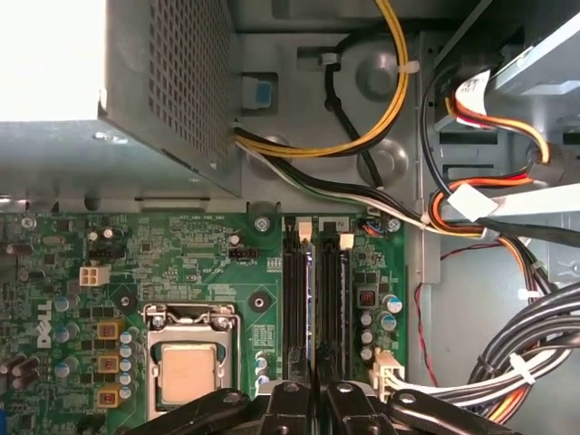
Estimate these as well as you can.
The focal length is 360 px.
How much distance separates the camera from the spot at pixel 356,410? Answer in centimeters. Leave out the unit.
9.1

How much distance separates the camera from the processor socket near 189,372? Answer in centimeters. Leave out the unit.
19.2

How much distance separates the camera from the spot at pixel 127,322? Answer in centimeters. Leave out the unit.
19.8

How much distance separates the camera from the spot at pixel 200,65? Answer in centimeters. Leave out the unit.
12.1

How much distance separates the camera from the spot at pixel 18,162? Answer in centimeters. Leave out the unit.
9.9

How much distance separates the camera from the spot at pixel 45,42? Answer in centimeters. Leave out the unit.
5.8

